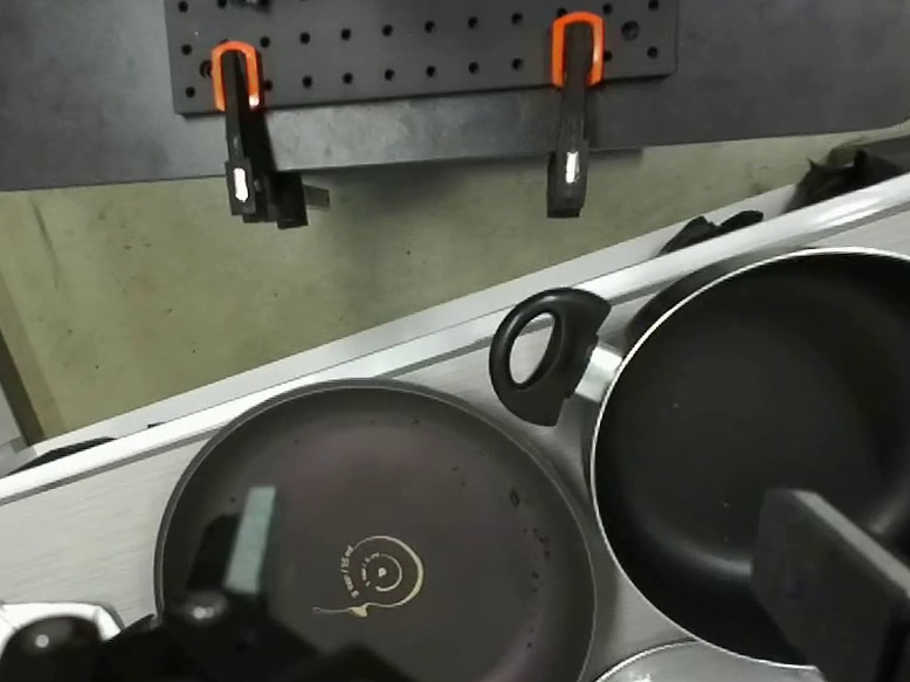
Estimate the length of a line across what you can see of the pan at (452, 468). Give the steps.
Real size: about 29.5 cm
Edges: (186, 468), (596, 595)
Size in pixels = sqrt((596 - 186)^2 + (595 - 468)^2) = 429 px
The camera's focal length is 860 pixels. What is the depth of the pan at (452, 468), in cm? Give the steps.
Distance from the camera = focal length * real size / size in pixels = 860 * 29.5 / 429 = 59.1 cm
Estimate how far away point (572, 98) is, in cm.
49.7
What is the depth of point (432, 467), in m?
0.63
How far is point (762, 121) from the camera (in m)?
0.51
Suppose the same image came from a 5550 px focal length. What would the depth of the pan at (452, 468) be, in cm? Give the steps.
Distance from the camera = focal length * real size / size in pixels = 5550 * 29.5 / 429 = 381.6 cm
